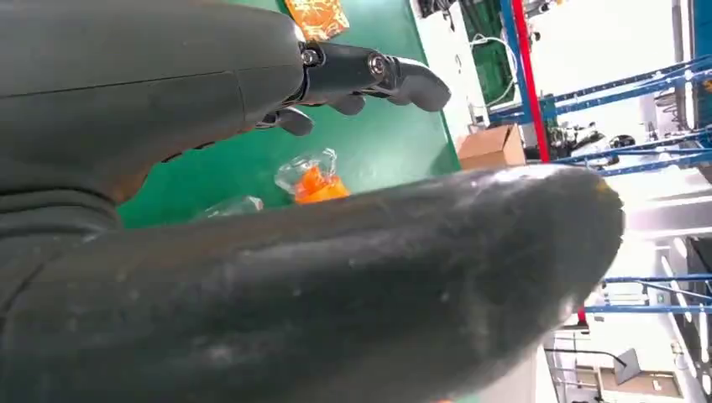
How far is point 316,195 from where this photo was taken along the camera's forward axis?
35.0 centimetres

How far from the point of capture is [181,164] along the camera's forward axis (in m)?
0.27
